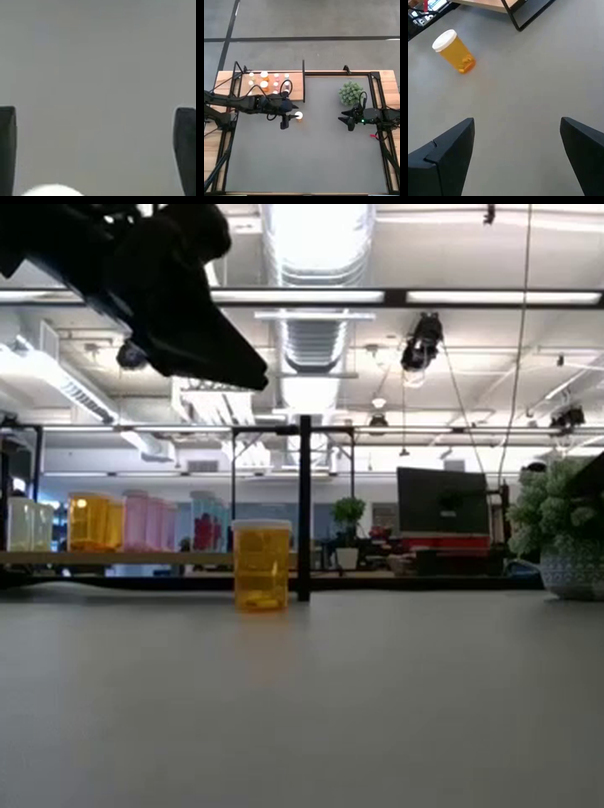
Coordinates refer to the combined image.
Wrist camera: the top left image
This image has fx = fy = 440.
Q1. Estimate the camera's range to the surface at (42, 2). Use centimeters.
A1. 35.1cm

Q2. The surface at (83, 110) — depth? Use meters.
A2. 0.302m

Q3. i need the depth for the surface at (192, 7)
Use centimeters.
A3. 34.6cm

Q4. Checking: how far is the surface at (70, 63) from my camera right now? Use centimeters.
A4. 32.2cm

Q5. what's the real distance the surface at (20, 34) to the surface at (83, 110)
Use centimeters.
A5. 8.4cm

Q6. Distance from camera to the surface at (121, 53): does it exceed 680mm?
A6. nope

